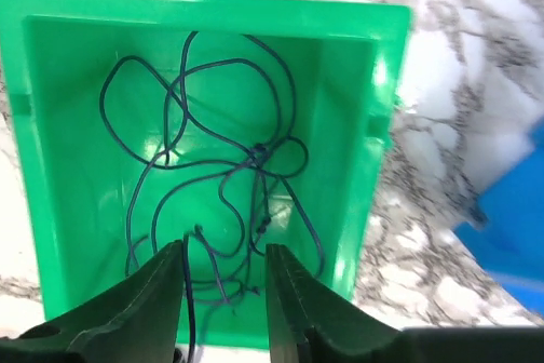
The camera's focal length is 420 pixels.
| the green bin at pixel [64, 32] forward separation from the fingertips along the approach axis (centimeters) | 4.9 |
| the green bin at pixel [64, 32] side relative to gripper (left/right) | left |
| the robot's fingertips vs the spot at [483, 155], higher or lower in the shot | lower |
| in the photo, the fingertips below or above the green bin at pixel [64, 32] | below |
